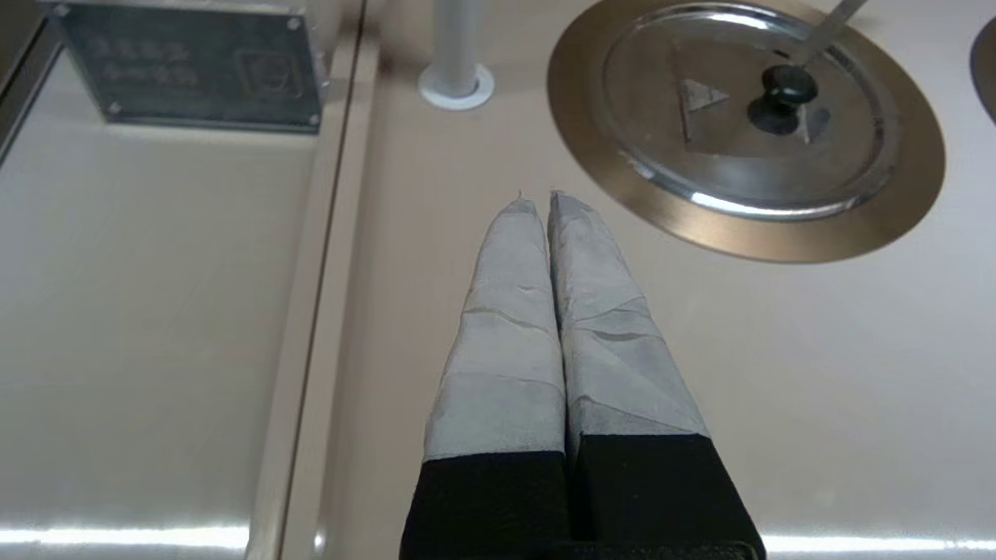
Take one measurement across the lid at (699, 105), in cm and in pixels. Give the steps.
True size: about 30.0 cm
Edge pixels: (555, 54), (937, 190)
Size in the image = sqrt((937 - 555)^2 + (190 - 54)^2) = 405 px
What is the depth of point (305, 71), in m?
0.450
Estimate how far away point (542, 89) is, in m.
0.526
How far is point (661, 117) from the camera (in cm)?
50.5
